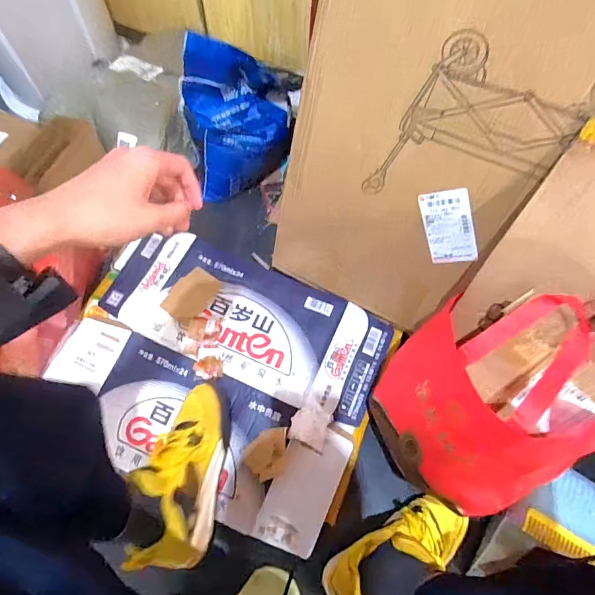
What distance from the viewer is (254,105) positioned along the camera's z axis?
0.888m

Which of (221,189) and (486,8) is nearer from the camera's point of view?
(486,8)

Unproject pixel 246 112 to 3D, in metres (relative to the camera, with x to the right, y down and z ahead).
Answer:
(-0.110, -0.405, 0.888)

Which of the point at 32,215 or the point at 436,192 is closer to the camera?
the point at 32,215

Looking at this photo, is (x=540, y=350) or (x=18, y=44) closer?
(x=540, y=350)

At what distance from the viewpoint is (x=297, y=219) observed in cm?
81.6

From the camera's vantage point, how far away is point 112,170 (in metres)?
0.312

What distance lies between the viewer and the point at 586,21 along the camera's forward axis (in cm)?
45.9

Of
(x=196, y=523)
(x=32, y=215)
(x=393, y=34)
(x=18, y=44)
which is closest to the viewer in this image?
(x=32, y=215)

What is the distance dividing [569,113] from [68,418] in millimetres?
711

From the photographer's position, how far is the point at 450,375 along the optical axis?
0.541 metres

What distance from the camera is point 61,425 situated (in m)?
0.463

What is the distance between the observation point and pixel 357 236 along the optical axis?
0.788 metres

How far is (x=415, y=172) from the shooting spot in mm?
642

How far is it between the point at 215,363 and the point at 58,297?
510 millimetres

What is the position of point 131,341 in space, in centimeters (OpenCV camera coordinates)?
(-34.1, 9.0, 83.4)

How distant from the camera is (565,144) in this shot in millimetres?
527

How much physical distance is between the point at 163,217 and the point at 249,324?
0.528 metres

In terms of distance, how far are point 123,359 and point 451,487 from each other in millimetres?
646

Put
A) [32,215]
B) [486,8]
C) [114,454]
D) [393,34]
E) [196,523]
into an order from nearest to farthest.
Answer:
[32,215] → [486,8] → [393,34] → [196,523] → [114,454]

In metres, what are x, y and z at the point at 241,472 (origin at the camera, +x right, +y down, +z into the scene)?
(-0.104, 0.325, 0.757)

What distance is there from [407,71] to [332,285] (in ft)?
1.442

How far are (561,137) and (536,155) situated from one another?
1.34 inches
